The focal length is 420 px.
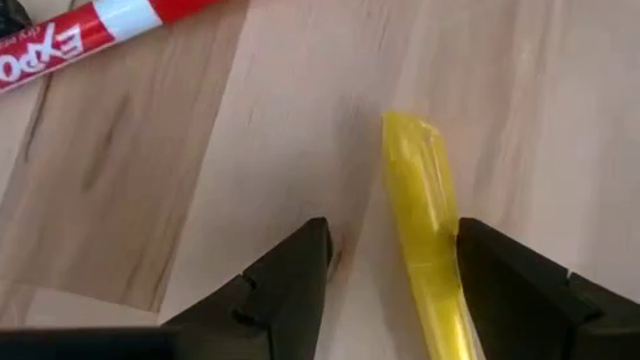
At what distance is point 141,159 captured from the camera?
8.9cm

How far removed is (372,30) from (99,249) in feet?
0.24

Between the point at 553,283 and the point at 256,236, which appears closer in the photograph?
the point at 553,283

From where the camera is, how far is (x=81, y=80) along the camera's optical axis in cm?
8.9

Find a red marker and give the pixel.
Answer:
(127,13)

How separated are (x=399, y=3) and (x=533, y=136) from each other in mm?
41

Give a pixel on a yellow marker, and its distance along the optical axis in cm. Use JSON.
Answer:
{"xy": [424, 231], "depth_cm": 9.0}

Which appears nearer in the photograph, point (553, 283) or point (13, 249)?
point (553, 283)

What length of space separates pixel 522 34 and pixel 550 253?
0.05 m

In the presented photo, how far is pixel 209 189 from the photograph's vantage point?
90 mm

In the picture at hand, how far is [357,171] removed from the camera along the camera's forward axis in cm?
8.8

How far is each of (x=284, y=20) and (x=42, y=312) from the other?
77mm

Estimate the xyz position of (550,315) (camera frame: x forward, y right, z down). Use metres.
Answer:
(0.062, 0.035, 0.021)

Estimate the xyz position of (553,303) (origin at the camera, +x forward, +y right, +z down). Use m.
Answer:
(0.062, 0.036, 0.019)

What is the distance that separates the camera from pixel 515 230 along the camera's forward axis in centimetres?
8.8

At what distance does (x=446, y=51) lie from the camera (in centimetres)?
8.8

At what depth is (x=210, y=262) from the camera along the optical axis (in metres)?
0.09

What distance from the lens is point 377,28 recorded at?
0.09m

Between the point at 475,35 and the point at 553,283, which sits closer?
the point at 553,283
